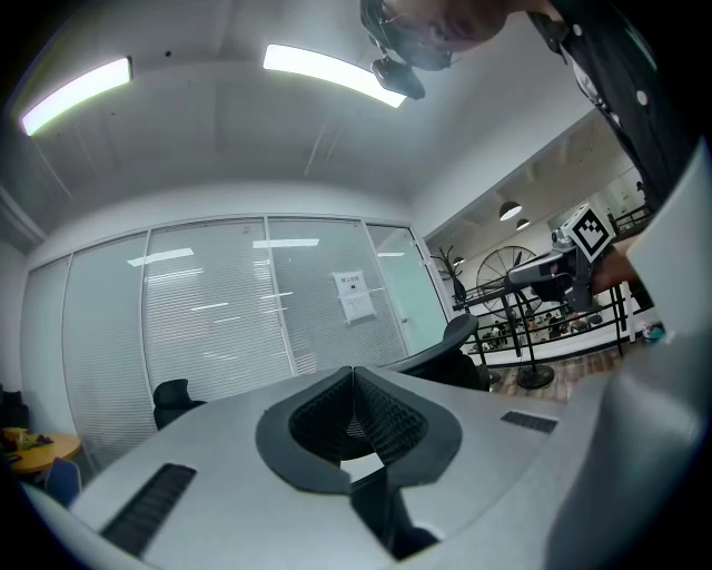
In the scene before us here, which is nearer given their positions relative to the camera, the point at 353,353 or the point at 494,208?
the point at 353,353

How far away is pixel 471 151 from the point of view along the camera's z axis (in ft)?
5.427

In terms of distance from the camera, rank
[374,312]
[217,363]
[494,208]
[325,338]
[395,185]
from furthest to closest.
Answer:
[395,185] > [494,208] > [374,312] > [325,338] > [217,363]

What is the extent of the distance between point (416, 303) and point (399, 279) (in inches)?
15.25

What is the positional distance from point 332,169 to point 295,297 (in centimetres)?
182.5

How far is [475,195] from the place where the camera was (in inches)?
69.28

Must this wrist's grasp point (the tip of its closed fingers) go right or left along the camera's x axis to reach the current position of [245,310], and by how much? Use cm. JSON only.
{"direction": "left", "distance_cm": 81.5}

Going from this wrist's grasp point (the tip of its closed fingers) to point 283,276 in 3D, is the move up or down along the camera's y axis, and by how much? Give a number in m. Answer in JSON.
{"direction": "up", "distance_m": 0.111}

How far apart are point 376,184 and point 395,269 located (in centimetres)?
140.1

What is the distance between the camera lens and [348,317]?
58.06 inches

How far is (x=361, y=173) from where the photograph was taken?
2.270 metres

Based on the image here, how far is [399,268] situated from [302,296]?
1.310 meters

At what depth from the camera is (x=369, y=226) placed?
6.596 ft

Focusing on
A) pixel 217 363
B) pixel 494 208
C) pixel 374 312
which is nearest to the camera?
pixel 217 363

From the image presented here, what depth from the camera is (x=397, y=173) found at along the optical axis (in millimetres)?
2536

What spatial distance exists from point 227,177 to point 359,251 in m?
1.638

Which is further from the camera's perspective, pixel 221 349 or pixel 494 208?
pixel 494 208

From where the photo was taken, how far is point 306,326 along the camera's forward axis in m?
1.281

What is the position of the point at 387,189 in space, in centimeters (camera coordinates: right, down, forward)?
(53.3, -149.1, 242.4)

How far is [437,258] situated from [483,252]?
3.560 feet

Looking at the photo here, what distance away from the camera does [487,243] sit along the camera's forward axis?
246.7cm

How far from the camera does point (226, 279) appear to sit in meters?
1.097

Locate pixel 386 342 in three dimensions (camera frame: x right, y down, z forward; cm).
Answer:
(32.0, 58.1, 158.0)

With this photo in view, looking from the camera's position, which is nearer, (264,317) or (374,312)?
(264,317)

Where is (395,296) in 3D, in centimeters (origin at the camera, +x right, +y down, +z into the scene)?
(47.8, 15.2, 189.3)

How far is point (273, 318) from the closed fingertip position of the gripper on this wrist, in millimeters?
1257

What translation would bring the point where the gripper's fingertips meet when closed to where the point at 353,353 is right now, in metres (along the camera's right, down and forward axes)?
(-0.016, 0.555, 1.276)
